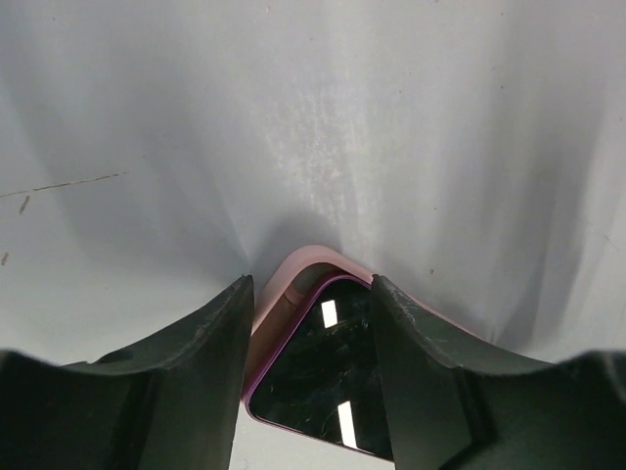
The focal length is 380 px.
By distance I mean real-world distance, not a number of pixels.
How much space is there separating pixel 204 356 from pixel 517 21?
0.158 meters

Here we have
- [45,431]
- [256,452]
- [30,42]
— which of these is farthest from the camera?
[256,452]

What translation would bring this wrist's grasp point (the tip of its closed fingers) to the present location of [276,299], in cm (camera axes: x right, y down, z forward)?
(-1.4, 0.8, 0.3)

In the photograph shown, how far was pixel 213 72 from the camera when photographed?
0.381ft

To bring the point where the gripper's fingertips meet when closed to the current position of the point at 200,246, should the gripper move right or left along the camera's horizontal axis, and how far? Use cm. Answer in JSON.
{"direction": "left", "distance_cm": 4.0}

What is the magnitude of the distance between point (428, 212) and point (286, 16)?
98 millimetres

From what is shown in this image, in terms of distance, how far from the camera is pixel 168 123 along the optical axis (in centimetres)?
11.7

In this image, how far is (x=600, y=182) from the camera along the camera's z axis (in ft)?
0.640

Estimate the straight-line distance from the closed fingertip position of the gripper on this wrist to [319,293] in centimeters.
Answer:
0.8

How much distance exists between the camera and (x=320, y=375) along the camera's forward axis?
0.556 ft

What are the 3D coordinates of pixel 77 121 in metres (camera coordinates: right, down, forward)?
(-0.069, -0.033, 0.109)

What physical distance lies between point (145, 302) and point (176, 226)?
31 millimetres

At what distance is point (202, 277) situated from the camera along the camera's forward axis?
0.142 metres

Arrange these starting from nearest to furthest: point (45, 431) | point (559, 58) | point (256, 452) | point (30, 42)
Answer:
1. point (45, 431)
2. point (30, 42)
3. point (559, 58)
4. point (256, 452)

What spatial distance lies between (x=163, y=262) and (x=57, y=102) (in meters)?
0.058

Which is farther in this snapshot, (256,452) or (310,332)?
(256,452)

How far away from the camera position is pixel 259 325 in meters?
0.156

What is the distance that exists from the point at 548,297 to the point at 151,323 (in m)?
0.209

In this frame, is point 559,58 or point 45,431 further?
point 559,58

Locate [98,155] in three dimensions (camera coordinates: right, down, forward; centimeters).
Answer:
(-6.5, -2.4, 11.4)

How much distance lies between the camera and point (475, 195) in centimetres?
17.5

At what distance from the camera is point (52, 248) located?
0.395ft

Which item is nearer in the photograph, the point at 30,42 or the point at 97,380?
the point at 97,380

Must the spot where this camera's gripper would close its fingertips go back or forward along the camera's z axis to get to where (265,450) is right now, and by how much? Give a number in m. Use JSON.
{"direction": "forward", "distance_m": 0.041}

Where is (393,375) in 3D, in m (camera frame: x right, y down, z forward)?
(0.021, 0.037, 0.100)

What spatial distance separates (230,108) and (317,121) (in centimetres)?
3.0

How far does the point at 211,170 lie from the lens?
12.8 cm
